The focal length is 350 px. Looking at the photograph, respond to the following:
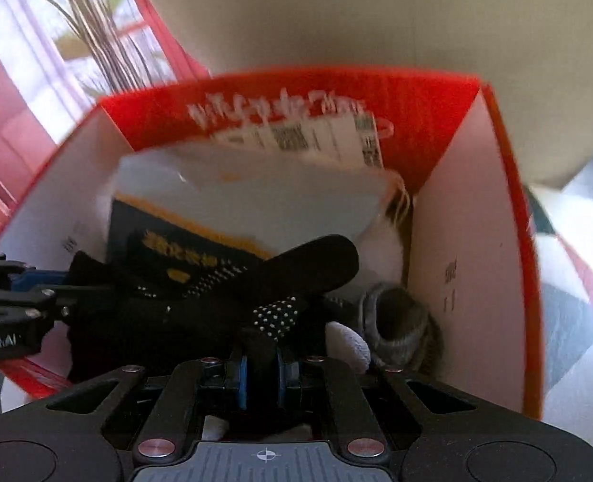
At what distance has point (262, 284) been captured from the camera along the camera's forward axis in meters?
0.146

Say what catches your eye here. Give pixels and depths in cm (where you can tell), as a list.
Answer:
- black glove (231,294)
- box wall (469,260): 15.9 cm

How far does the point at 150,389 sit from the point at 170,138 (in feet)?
0.829

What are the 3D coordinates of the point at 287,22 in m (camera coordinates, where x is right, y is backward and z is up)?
(-0.003, -0.211, 0.150)

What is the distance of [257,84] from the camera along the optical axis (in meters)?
0.228

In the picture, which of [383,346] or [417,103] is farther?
[417,103]

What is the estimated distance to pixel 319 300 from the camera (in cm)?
14.8

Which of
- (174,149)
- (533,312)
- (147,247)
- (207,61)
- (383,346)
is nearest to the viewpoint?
(533,312)

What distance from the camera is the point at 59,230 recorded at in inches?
9.18

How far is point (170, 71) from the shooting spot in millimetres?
635

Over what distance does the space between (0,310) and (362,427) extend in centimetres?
14.4

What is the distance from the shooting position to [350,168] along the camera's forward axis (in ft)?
0.681

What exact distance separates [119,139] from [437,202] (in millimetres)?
272

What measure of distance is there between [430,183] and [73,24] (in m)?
0.573

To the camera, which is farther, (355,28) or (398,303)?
(355,28)

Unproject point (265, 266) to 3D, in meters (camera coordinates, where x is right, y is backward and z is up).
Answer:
(-0.013, -0.149, -0.011)

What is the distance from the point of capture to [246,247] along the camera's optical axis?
17.7 cm

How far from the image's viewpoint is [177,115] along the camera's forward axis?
0.264 meters
